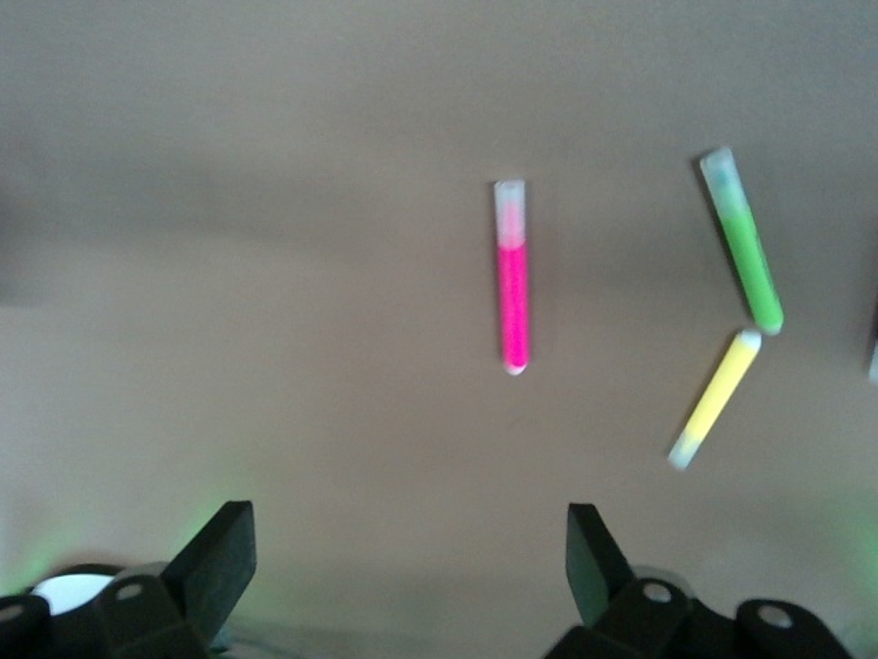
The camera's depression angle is 52 degrees.
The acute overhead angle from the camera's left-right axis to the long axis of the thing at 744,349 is 85 degrees.
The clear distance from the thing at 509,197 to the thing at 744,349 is 5.3 inches.
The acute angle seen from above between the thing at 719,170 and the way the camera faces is 34 degrees.
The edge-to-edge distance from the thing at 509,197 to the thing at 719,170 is 3.6 inches.
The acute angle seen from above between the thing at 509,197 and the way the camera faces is 7 degrees.
